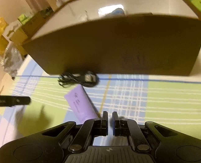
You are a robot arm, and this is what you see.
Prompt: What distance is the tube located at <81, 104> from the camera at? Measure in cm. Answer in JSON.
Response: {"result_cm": 19.4}

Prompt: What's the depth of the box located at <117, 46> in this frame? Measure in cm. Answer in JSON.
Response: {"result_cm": 16.0}

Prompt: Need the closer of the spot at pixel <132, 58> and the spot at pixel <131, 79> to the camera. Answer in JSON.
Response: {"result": "spot at pixel <132, 58>"}

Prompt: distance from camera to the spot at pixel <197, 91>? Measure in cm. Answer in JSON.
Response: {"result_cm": 14.5}

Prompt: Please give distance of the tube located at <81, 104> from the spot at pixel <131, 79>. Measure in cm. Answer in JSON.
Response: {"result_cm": 10.0}

